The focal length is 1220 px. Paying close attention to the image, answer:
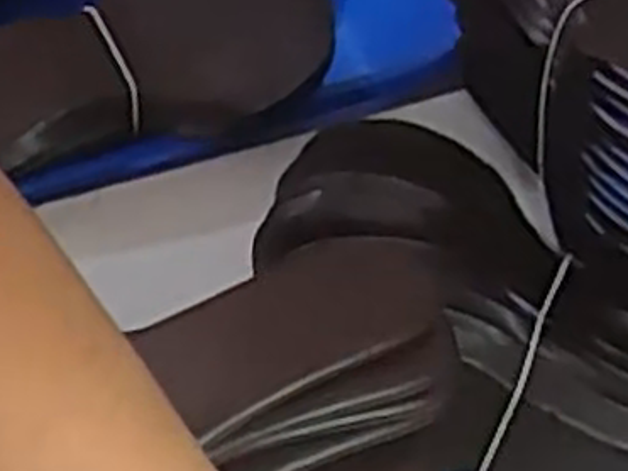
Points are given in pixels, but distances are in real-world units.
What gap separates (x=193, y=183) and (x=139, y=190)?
3.2 centimetres

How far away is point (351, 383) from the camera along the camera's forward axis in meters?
0.47

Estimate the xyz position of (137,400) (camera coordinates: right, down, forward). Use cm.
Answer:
(-4.0, 3.7, 27.6)

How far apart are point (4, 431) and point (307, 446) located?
0.784 ft

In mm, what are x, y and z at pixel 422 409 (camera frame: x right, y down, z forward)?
(42, 68, 491)

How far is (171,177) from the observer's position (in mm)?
717

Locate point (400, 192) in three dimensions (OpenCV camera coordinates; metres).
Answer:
(0.040, -0.021, 0.576)

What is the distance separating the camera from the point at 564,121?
24.85 inches

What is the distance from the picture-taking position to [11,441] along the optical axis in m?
0.26

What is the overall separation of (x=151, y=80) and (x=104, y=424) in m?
0.45

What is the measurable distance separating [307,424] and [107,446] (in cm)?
22.1

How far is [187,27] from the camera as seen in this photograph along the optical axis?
0.69 meters

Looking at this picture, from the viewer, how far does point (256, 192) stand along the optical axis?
0.70 m

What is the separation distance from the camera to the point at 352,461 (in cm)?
49.4

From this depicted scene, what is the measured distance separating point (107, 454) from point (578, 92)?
41.6 centimetres

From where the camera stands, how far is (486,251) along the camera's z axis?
58.1 centimetres

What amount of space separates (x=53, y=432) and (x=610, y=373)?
352mm

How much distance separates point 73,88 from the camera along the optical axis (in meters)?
0.69
